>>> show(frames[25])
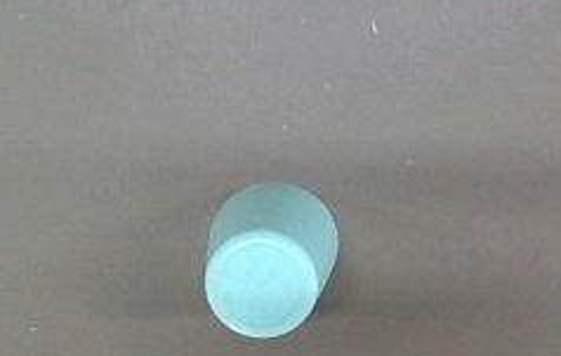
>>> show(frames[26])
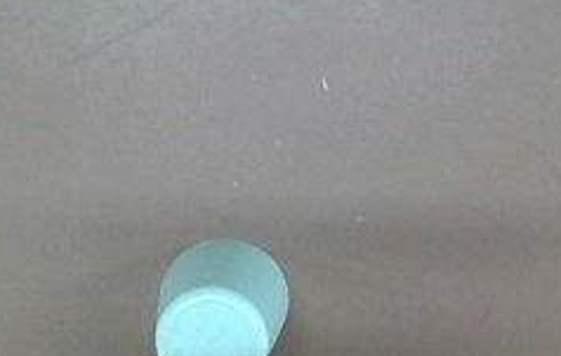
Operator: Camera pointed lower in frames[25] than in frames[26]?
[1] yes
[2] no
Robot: 1
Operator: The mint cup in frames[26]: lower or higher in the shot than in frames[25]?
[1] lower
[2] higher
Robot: 1
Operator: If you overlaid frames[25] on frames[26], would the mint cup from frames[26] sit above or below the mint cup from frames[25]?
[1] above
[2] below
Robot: 2
